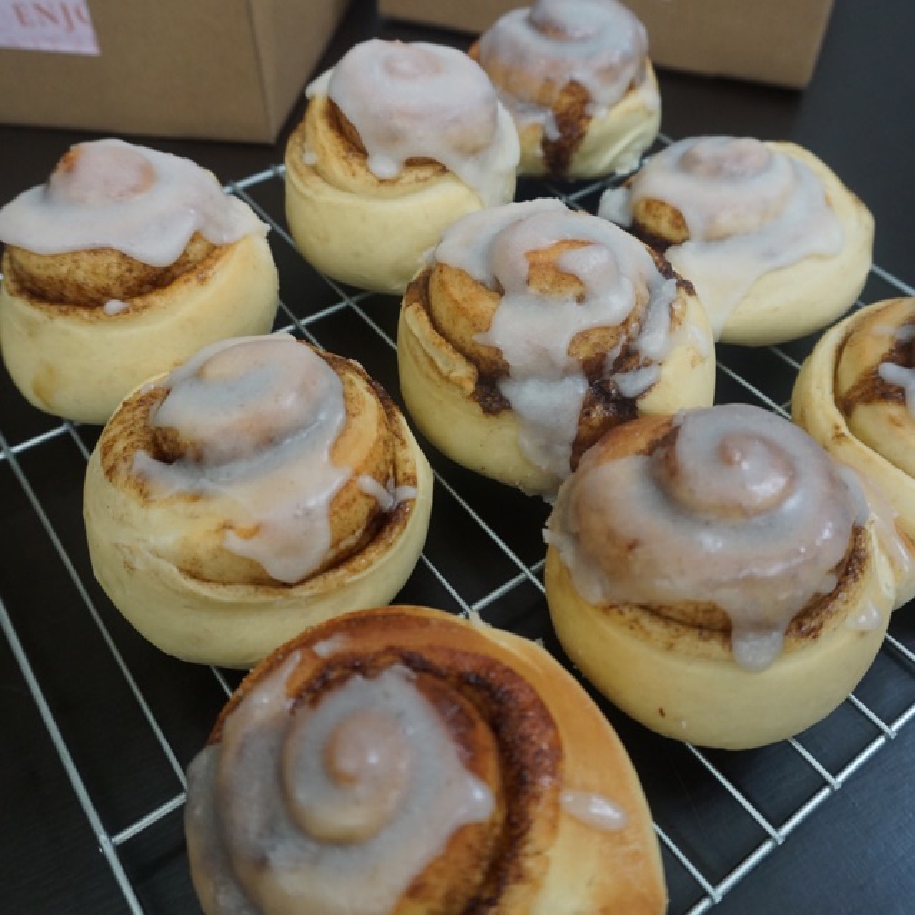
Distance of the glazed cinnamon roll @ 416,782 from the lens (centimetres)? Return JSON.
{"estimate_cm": 26.1}

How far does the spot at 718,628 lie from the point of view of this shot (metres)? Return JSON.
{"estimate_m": 0.307}

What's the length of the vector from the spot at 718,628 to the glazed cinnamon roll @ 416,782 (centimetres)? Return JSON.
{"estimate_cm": 8.2}

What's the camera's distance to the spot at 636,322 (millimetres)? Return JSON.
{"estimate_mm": 358}

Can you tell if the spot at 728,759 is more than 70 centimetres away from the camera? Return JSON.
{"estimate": false}

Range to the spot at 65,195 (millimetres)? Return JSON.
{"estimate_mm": 371}

